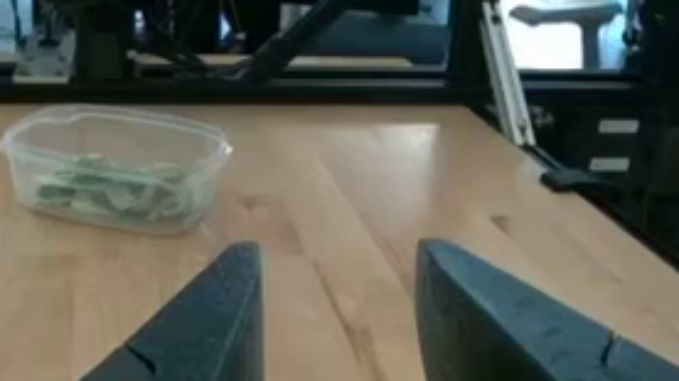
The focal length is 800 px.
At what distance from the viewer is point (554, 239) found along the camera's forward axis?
55.6 centimetres

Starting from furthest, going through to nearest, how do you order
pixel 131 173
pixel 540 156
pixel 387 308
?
pixel 540 156 > pixel 131 173 > pixel 387 308

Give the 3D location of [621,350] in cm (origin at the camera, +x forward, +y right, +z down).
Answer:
(7.6, 2.5, 1.4)

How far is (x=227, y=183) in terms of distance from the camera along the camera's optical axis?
1.928ft

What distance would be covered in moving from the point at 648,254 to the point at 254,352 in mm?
508

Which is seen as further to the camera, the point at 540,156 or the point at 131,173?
the point at 540,156

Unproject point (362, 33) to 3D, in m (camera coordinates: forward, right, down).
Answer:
(1.099, 0.030, -0.219)

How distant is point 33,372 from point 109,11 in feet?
1.40

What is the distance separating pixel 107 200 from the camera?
516mm

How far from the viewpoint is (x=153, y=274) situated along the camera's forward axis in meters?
0.46

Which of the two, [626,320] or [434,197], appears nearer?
[626,320]

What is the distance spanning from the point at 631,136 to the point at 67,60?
0.58 m

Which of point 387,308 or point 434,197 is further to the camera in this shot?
point 434,197

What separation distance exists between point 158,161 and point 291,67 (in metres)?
0.26

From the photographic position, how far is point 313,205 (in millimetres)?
566

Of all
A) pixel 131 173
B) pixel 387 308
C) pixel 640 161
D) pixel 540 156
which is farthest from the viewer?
pixel 640 161

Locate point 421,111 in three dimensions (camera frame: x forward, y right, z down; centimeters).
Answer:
(79.1, 7.8, -7.8)

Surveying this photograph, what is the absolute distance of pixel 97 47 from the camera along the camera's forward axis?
2.355ft

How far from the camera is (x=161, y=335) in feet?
0.25

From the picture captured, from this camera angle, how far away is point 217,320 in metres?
0.08

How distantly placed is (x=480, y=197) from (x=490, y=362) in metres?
0.54

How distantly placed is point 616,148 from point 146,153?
50.9cm

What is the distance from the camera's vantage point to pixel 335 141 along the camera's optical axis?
687mm
